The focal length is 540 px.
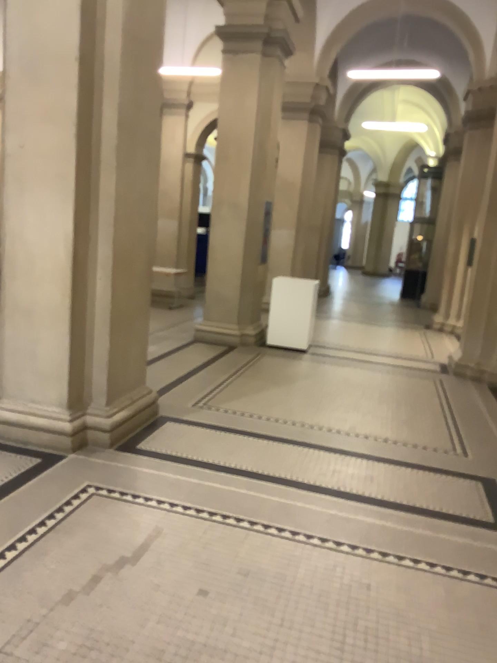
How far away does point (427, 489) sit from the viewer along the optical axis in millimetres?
3637

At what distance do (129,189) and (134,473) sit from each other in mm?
1995

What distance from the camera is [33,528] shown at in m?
2.77

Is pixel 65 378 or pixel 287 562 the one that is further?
pixel 65 378

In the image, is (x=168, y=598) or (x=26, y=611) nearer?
(x=26, y=611)

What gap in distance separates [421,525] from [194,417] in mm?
2080

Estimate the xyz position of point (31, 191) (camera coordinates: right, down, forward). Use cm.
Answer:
(-144, -88, 361)

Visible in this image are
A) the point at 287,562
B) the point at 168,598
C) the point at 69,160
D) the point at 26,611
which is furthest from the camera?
the point at 69,160

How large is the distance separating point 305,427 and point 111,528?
211 centimetres

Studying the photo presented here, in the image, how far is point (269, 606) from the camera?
7.78 feet

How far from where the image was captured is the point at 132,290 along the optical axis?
418cm

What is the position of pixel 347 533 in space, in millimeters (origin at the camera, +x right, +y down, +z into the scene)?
(552, 1163, 3014)

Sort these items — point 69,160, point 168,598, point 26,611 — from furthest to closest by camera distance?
point 69,160 → point 168,598 → point 26,611

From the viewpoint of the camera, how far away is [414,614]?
2.40 metres

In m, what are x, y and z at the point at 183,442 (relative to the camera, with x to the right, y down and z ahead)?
(-0.48, 0.89, 4.05)

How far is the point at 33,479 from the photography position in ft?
10.8

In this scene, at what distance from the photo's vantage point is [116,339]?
4.01 metres

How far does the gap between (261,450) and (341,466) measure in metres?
0.60

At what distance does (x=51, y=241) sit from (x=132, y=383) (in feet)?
4.27

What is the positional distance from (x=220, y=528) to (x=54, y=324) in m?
1.78

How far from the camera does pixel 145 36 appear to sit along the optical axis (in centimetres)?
360

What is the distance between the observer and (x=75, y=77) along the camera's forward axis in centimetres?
346

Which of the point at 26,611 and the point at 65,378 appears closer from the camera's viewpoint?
the point at 26,611
